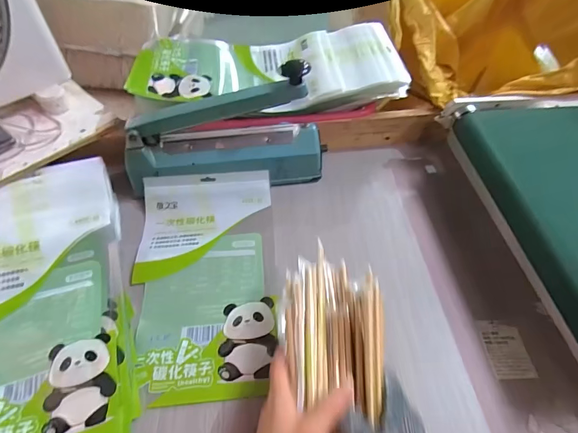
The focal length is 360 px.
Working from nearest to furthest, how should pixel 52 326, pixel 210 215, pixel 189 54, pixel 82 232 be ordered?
pixel 52 326
pixel 82 232
pixel 210 215
pixel 189 54

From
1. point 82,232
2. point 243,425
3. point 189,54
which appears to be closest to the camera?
point 243,425

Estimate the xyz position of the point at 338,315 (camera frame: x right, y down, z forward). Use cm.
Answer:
(5.2, 10.4, 38.3)

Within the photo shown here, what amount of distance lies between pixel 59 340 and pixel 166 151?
28.8cm

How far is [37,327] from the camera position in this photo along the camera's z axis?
1.409ft

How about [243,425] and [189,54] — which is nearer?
[243,425]

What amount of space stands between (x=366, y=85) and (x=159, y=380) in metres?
0.51

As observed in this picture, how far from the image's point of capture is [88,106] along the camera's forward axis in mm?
627

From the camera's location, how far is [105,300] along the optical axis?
457 millimetres

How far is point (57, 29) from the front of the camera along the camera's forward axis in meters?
0.81

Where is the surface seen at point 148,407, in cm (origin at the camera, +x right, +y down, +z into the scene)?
(-15.1, 20.6, 39.1)

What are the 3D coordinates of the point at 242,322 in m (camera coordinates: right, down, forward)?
(-0.058, 0.132, 0.454)

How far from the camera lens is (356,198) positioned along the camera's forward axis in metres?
0.59

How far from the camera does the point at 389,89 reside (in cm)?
59.7

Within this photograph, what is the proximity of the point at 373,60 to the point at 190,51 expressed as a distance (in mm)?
324

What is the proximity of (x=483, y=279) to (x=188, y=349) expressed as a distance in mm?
394

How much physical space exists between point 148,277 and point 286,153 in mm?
273

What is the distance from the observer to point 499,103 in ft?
1.87

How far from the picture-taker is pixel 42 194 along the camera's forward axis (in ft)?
1.72

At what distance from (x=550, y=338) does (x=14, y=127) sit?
2.671ft

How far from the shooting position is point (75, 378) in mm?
395

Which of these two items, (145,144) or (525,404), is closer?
(525,404)

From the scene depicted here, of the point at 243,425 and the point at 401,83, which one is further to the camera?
the point at 401,83
